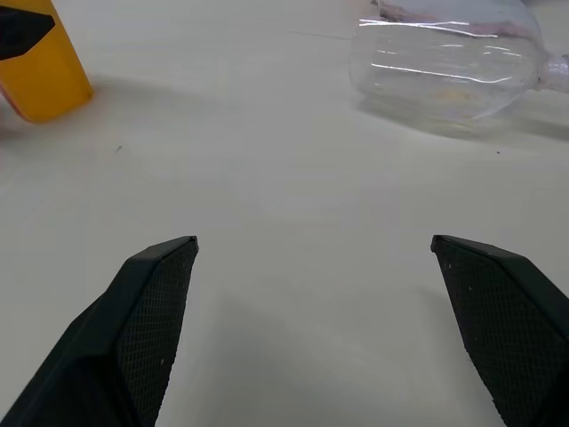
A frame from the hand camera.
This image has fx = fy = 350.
### Check which of the spot at x=475, y=140 and the spot at x=126, y=316 is farther from the camera.
The spot at x=475, y=140 sits farther back.

### What's the 3D distance the spot at x=472, y=100 to the spot at x=486, y=280? Round it.
The distance is about 6 inches.

### Find the distance between the spot at x=500, y=390 and the camera. Round it.
Somewhere near 3 inches.

